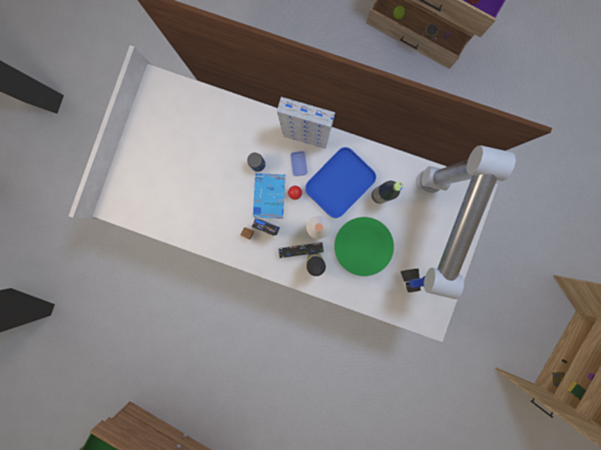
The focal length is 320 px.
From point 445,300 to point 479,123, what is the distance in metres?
0.76

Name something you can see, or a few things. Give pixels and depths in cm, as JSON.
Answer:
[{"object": "box", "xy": [300, 250], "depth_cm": 139.4}, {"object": "plate", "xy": [363, 246], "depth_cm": 142.1}, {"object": "book", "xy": [269, 196], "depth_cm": 142.6}, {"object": "bottle", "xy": [386, 191], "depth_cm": 121.0}]

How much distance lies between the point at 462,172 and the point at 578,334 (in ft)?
6.42

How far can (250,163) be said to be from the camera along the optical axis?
4.406 ft

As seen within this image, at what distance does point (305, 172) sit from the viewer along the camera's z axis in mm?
1433

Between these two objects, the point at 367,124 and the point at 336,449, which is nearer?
the point at 367,124

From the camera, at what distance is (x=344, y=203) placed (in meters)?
1.43

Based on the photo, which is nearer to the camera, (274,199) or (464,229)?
(464,229)

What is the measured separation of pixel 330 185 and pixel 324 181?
31 millimetres

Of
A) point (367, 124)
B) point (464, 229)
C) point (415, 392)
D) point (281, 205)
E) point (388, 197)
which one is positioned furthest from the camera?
point (415, 392)

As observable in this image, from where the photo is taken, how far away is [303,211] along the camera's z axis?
1434 millimetres

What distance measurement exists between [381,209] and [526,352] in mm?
1662

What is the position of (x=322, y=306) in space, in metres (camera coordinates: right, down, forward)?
(0.152, 0.560, 2.198)

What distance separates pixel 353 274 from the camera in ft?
4.60

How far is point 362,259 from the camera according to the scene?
1.42 metres

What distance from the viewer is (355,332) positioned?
2.19 meters

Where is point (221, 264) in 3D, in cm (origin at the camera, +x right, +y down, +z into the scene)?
(-54.5, 27.4, 221.9)

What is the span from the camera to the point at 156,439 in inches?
80.18
